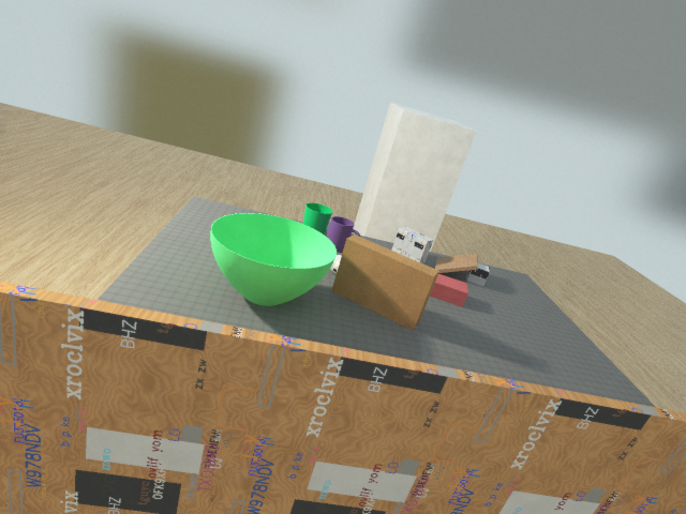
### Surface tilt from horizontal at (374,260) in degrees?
90

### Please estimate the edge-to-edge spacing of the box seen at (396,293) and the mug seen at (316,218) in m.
0.266

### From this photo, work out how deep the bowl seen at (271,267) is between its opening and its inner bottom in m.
0.133

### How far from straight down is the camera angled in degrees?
67

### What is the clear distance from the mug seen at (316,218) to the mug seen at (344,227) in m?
0.017

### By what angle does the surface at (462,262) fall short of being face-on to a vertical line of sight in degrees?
27

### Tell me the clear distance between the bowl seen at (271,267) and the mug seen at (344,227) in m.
0.237

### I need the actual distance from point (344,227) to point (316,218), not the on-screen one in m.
0.096

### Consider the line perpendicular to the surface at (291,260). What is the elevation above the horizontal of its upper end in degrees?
37

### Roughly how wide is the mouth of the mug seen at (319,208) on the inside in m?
0.080

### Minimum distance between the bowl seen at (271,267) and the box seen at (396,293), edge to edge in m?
0.045

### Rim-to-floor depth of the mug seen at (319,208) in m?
0.082

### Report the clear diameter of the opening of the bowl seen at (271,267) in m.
0.252

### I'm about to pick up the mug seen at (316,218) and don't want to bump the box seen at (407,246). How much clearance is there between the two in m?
0.216

